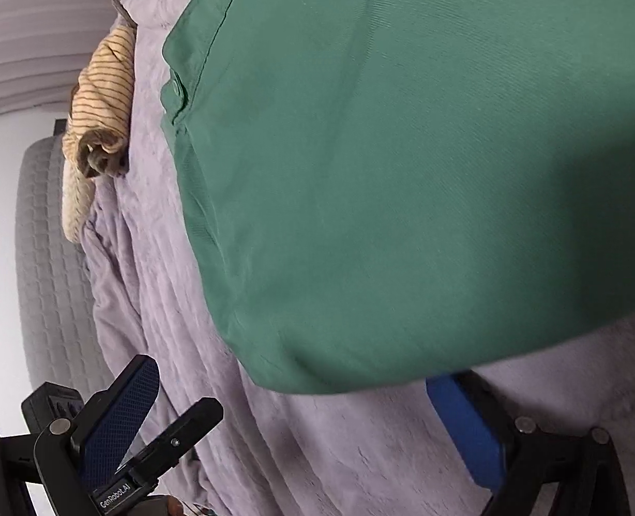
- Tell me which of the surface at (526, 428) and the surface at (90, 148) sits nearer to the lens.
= surface at (526, 428)
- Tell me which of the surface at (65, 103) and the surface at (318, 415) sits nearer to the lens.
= surface at (318, 415)
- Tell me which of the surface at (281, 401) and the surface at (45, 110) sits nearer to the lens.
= surface at (281, 401)
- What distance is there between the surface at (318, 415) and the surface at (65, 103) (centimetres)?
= 237.1
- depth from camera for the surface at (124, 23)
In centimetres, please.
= 50.5
